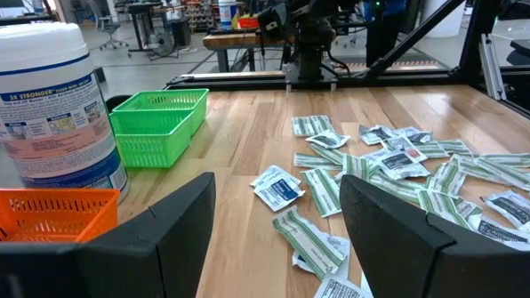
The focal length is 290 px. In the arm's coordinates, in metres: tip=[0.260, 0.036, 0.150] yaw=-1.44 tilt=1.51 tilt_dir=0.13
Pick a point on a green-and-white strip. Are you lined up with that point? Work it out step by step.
Green-and-white strip: at (323, 258)
Going straight down, the gripper lands: below the picture
Gap right in the picture ≈ 0.041 m
Gap up in the picture ≈ 0.115 m
Picture right, in the arm's axes = (cos(yaw), sin(yaw)) = (cos(-1.44), sin(-1.44)) = (0.130, -0.991)
Picture up, in the arm's axes = (-sin(yaw), cos(yaw)) = (0.991, 0.130)
Move = gap right × picture right + gap up × picture up = 0.041 × (0.130, -0.991) + 0.115 × (0.991, 0.130) = (0.119, -0.026) m
Goal = tip + move = (0.260, 0.036) + (0.119, -0.026) = (0.379, 0.010) m
Length of the move = √(0.119² + (-0.026)²) = 0.122 m
Lined up (within 0.02 m)? 0.122 ≥ 0.02, so no
